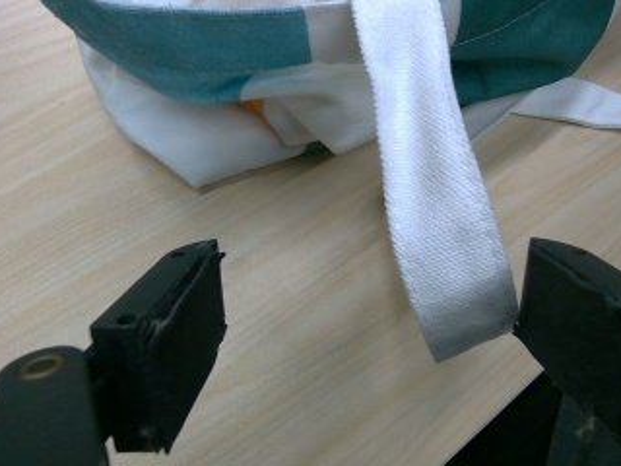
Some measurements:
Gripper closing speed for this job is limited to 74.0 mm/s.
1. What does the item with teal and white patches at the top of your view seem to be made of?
It seems to be made of woven fabric, such as canvas.
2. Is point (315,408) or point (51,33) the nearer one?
Closer: point (315,408)
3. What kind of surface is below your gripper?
A light wood-grain surface
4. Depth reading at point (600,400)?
Close to 6.8 cm.
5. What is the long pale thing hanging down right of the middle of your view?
A white fabric strap
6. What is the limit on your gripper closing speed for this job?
74.0 mm/s
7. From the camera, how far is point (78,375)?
Maybe 6.4 cm.
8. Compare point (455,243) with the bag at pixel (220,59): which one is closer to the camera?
Point (455,243) is closer to the camera.
